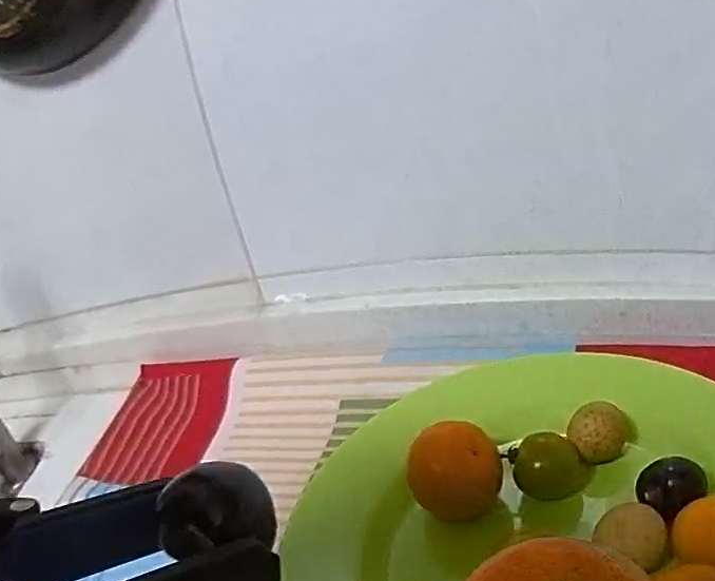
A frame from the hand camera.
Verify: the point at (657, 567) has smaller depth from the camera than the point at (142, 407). Yes.
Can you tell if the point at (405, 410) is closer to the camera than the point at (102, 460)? Yes.
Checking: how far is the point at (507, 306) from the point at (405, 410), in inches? 3 in.
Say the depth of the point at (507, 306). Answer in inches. 13 in.
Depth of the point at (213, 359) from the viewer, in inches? 16 in.
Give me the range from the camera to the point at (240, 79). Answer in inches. 13 in.
